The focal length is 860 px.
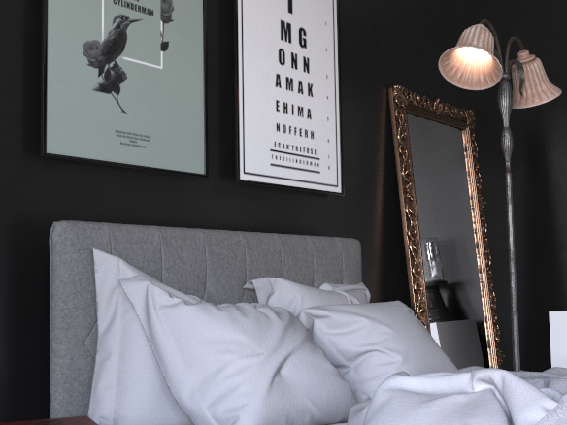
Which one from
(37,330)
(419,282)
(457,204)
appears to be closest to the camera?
(37,330)

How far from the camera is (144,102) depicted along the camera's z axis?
3342 millimetres

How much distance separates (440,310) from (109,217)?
2289mm

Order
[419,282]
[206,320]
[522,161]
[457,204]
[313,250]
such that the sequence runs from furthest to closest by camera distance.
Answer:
[522,161], [457,204], [419,282], [313,250], [206,320]

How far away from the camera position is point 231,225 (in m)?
3.75

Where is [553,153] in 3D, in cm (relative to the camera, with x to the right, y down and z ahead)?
(186, -40, 580)

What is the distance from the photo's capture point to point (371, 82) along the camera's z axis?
471cm

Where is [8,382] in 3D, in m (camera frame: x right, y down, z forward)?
(-0.89, 0.55, 2.87)

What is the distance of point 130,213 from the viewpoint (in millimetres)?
3317

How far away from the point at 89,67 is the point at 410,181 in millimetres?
2179

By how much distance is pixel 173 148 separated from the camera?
11.3ft

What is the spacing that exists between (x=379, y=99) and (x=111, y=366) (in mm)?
2484

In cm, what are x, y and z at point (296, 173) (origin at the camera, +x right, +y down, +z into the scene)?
(6, -18, 405)

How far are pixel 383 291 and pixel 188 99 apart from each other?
5.58ft

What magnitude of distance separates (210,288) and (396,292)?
1.66 metres

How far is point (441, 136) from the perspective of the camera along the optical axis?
5.21 meters

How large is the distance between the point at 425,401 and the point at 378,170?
8.29ft

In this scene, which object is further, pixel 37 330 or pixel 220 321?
pixel 37 330

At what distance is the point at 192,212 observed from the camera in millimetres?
3573

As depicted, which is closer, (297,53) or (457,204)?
(297,53)

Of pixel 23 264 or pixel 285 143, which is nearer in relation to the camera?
pixel 23 264

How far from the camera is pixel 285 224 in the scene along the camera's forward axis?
159 inches

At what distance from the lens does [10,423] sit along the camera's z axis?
234 centimetres
